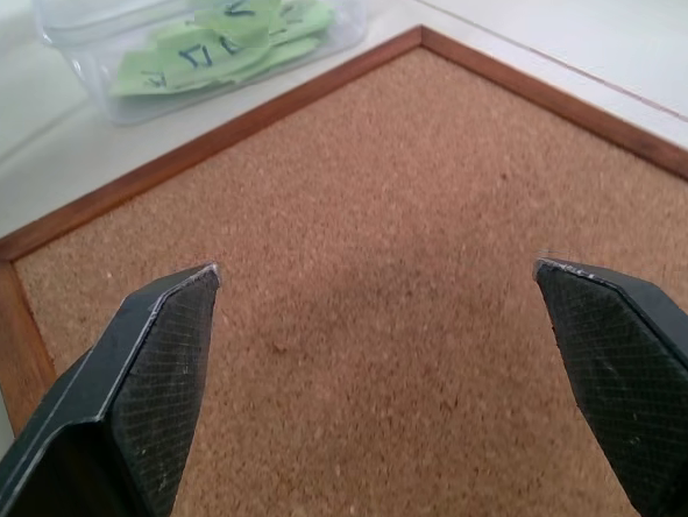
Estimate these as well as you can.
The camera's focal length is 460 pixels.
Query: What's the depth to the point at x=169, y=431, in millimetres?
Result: Roughly 70 mm.
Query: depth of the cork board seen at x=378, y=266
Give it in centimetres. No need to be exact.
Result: Roughly 19 cm.
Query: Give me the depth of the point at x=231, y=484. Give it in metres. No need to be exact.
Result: Roughly 0.15 m.
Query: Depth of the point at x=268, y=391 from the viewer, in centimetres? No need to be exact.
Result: Roughly 16 cm.
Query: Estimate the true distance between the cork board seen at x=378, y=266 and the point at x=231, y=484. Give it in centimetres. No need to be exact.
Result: Roughly 10 cm.
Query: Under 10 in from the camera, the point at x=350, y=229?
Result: Yes.
